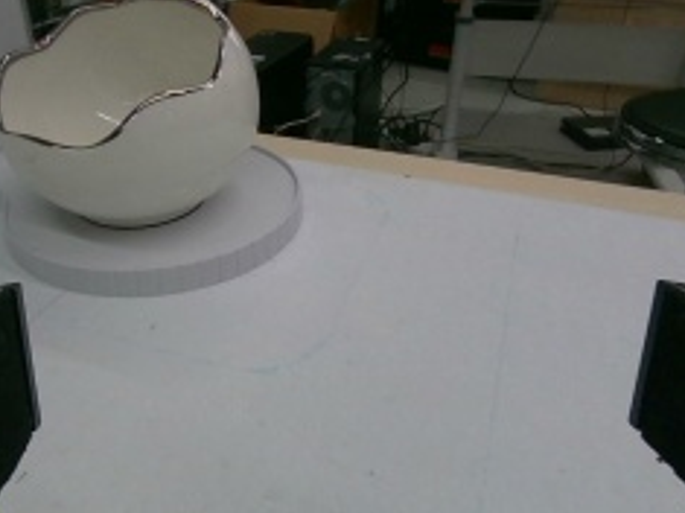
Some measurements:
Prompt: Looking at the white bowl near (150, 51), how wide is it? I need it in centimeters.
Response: roughly 12.2 cm

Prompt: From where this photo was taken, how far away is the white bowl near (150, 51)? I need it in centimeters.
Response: Roughly 35.4 cm.

